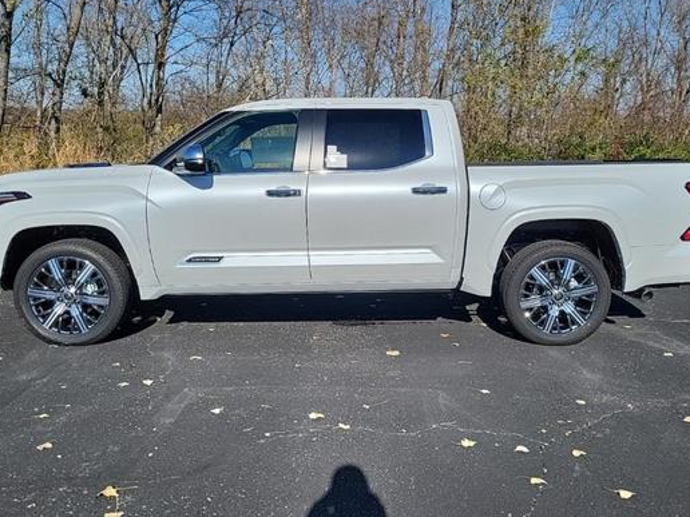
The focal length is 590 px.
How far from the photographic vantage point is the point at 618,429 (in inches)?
135

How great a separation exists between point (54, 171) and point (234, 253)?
166cm

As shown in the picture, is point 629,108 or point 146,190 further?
point 629,108

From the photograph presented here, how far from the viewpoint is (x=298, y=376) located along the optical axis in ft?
13.7

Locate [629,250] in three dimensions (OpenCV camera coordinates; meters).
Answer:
(2.21, -0.06, 4.58)

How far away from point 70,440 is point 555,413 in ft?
9.31

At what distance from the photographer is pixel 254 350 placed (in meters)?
4.66

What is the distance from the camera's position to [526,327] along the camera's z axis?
4694 mm

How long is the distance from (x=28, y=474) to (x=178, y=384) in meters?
1.19

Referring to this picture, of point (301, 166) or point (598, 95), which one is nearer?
point (301, 166)

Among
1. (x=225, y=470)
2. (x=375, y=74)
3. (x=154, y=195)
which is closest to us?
(x=225, y=470)

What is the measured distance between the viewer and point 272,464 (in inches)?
122

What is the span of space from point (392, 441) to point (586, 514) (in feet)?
3.41

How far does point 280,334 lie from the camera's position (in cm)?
501

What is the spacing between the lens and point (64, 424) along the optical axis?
350 centimetres

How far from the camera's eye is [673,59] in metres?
18.3

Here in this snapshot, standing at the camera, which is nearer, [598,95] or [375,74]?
[598,95]

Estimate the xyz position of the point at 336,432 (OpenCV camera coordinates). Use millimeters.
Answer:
(-50, 994, 3407)

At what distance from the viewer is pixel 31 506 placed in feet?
8.96

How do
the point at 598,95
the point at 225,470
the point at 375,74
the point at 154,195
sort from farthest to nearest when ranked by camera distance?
the point at 375,74 → the point at 598,95 → the point at 154,195 → the point at 225,470

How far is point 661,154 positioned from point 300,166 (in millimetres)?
13593

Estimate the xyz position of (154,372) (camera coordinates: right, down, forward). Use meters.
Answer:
(-1.37, 0.81, 4.25)

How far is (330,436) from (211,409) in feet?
2.70
